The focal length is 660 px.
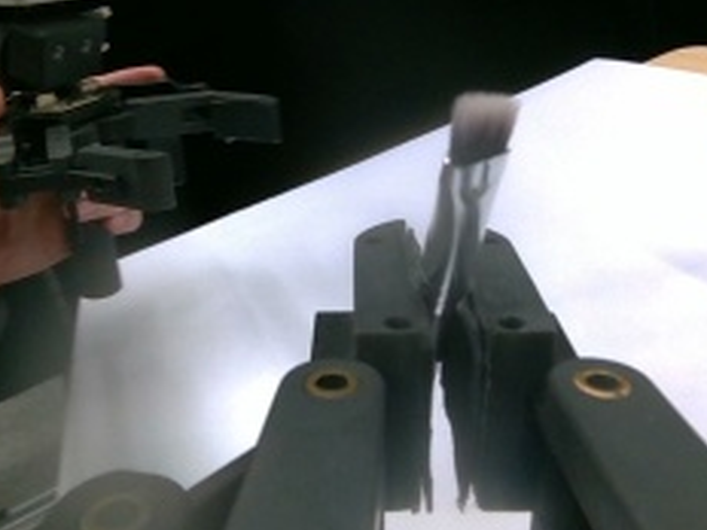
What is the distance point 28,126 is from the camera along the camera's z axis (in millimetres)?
298

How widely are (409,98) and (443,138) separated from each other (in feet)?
1.984

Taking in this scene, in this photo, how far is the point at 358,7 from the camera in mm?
1063

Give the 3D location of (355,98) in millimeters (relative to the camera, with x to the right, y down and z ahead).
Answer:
(3, -281, 1107)

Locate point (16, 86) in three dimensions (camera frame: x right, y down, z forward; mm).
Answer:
(-159, -85, 312)

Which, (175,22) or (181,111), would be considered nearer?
(181,111)

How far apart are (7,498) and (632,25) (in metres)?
1.506

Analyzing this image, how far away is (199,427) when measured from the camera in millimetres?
329

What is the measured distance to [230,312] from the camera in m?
0.416

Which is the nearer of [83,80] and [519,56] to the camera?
[83,80]

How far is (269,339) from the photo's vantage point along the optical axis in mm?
378

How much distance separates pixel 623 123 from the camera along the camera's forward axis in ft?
1.540

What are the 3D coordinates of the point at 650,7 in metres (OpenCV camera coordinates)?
(0.540, -0.468, 1.164)

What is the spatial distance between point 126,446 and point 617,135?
14.53 inches

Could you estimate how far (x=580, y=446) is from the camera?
6.3 cm

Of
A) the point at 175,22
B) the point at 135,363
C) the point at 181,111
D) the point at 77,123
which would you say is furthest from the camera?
the point at 175,22

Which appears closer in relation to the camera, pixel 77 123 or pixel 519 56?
pixel 77 123

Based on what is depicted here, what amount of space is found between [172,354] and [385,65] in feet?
2.696

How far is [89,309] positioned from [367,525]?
1.573 feet

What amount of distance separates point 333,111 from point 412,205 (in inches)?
26.98

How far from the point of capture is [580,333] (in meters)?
0.300

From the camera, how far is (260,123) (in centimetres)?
35.1

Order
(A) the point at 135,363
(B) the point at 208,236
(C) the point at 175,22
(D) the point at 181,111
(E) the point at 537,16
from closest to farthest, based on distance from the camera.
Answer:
(D) the point at 181,111 < (A) the point at 135,363 < (B) the point at 208,236 < (C) the point at 175,22 < (E) the point at 537,16
